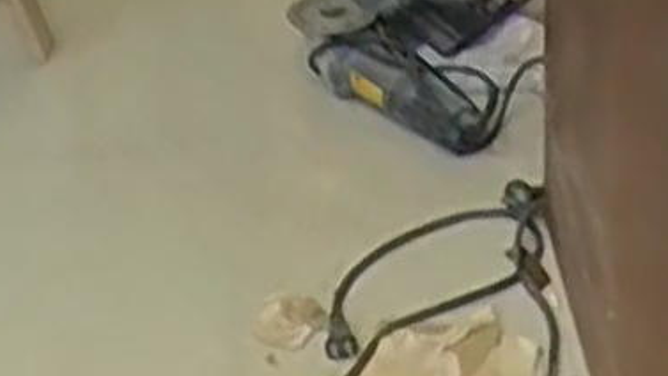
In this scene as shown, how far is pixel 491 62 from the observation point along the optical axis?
59.14 inches

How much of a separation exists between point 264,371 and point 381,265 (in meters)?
0.170

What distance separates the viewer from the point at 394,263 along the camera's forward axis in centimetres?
123.6

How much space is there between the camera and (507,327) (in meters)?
1.151

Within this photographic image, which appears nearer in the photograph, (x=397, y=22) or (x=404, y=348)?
(x=404, y=348)

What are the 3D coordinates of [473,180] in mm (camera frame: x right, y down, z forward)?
(140, -8, 1382)

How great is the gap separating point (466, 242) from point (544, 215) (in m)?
0.082

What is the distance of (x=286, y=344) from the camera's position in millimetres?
1164

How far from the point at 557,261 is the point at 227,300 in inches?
24.26

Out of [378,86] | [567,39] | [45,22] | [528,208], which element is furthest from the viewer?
[45,22]

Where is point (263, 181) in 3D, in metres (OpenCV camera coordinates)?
(-0.090, -0.008, 1.761)

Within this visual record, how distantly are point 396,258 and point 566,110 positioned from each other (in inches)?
8.92

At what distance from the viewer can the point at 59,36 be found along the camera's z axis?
1.629 m

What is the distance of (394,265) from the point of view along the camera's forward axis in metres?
1.236

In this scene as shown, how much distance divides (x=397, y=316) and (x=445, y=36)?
1.509ft

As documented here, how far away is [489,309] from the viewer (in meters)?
1.171

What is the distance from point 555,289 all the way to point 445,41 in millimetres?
431

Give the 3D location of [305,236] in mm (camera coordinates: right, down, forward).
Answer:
(-36, 62, 1772)

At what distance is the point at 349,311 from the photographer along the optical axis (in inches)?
46.24

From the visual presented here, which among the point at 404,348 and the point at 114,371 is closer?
the point at 404,348

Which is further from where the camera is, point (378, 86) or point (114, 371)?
point (114, 371)

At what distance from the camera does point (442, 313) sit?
1172mm

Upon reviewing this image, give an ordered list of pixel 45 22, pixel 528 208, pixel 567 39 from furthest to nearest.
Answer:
pixel 45 22 → pixel 528 208 → pixel 567 39
